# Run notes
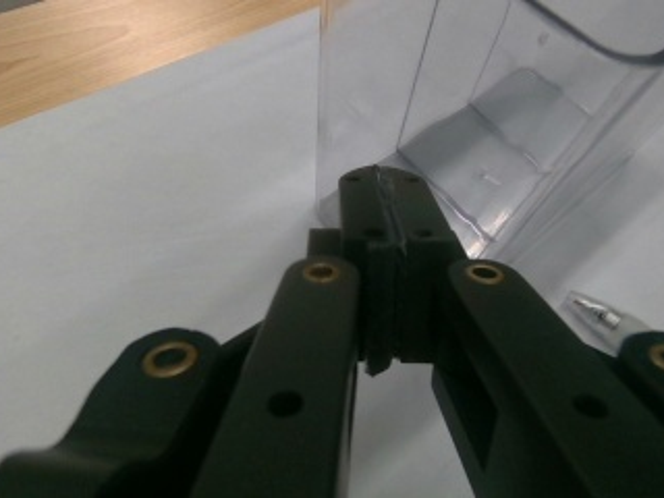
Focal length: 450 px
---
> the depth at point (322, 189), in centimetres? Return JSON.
{"answer_cm": 15.7}
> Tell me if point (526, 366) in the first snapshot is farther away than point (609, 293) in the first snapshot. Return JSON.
{"answer": false}
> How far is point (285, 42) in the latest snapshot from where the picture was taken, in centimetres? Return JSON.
{"answer_cm": 19.9}
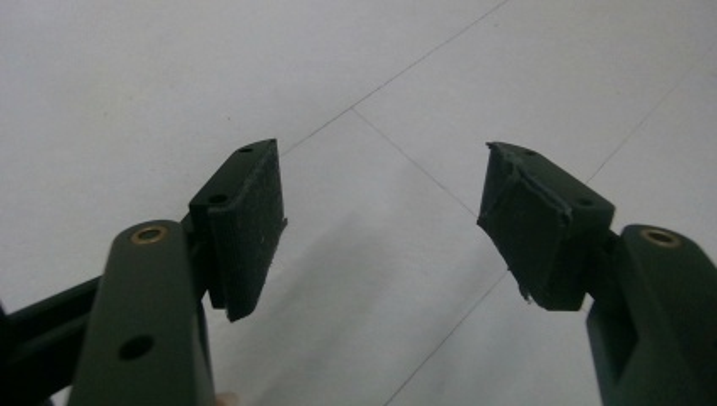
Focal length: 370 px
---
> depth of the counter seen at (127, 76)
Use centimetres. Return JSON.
{"answer_cm": 16.9}
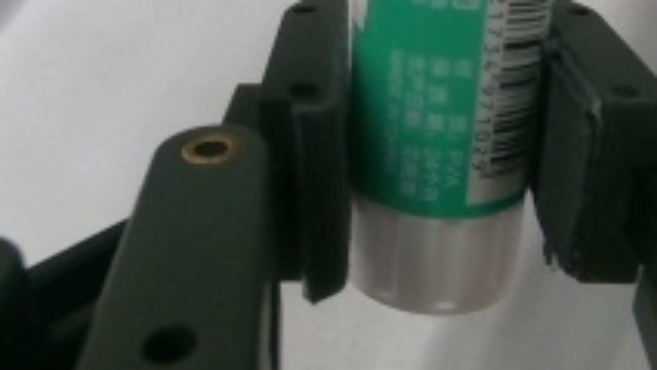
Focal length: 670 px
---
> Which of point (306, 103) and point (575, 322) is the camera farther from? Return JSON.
{"answer": "point (575, 322)"}
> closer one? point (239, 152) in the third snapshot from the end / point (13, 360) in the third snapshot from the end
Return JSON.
{"answer": "point (13, 360) in the third snapshot from the end"}
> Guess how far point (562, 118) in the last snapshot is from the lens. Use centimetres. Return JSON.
{"answer_cm": 8.7}
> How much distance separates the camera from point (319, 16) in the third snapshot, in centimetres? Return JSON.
{"answer_cm": 10.5}
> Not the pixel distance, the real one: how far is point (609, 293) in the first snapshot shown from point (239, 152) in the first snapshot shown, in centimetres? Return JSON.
{"answer_cm": 13.8}
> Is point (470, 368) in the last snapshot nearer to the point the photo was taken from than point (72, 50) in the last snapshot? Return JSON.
{"answer": true}
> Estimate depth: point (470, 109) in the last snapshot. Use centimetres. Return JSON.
{"answer_cm": 9.0}
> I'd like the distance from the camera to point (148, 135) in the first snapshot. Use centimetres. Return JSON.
{"answer_cm": 16.9}
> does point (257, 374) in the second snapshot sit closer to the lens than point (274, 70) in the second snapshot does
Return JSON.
{"answer": true}
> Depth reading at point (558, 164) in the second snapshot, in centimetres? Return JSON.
{"answer_cm": 15.1}
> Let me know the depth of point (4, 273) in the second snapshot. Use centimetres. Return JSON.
{"answer_cm": 12.6}
